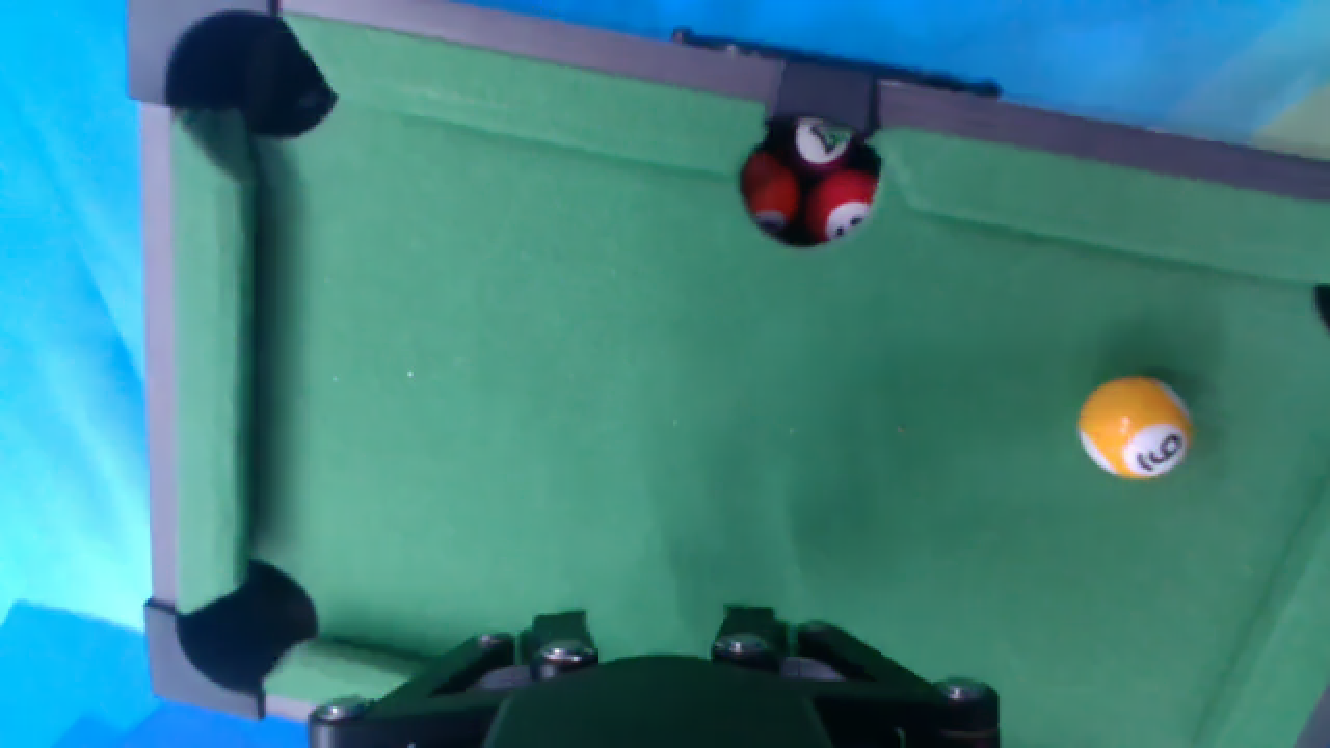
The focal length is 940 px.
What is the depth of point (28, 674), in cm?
41.7
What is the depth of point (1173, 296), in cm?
23.8
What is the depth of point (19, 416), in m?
0.367
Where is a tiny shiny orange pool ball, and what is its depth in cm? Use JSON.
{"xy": [1133, 429], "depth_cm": 22.7}
